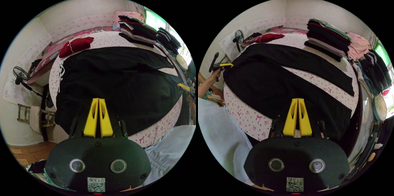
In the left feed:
Give the depth of the black long pants at (122,81) relative to the camera. A rough figure will do.
19 centimetres.
How much distance separates the camera from the surface at (138,79)? A rough figure will do.
19 centimetres.
Is the surface at (95,48) further away from the camera than the surface at (105,74)? (Y/N)
Y.
If I'm looking through this camera, how far away is the surface at (71,77)? A rough figure will do.
22 centimetres.
